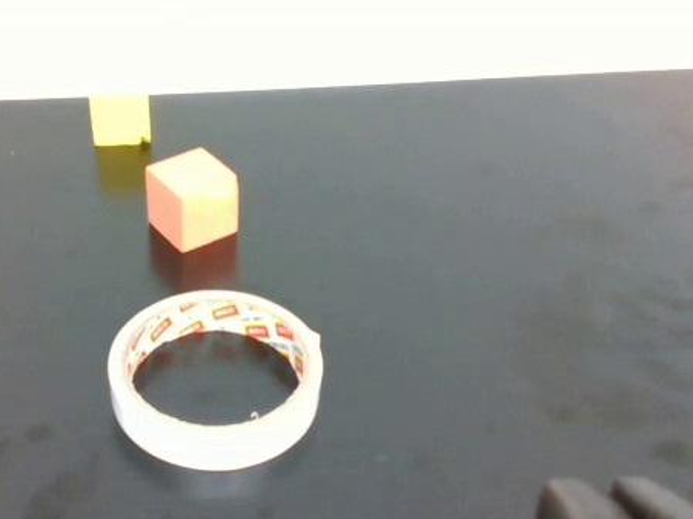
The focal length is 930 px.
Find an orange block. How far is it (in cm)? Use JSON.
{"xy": [192, 189], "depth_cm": 47.3}
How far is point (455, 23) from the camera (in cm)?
64.1
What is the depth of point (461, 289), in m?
0.475
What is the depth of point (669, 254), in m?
0.504
